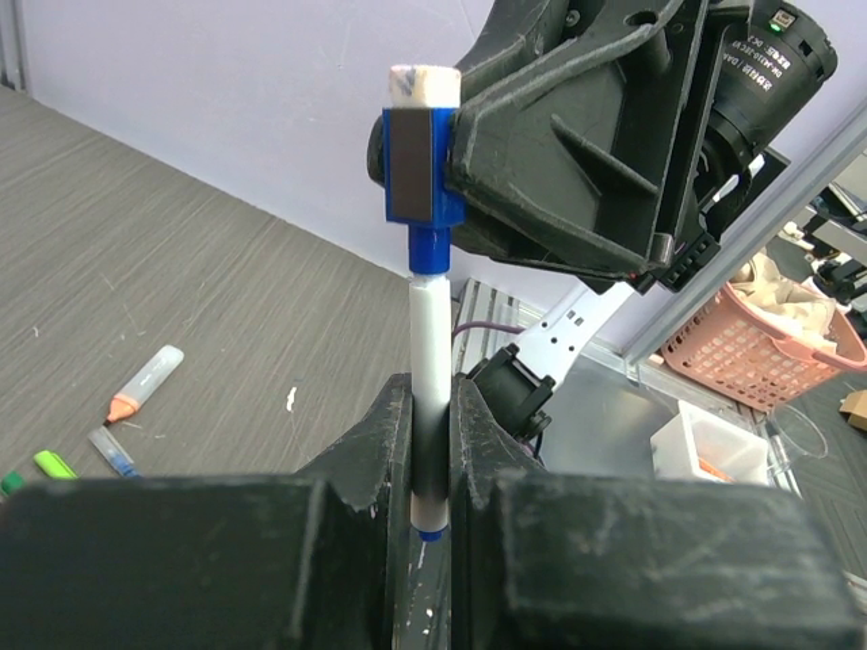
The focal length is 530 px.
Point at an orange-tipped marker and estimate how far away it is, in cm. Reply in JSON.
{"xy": [160, 366], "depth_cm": 51.5}
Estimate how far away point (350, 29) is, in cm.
64.5
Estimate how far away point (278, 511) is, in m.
0.037
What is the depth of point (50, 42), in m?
0.720
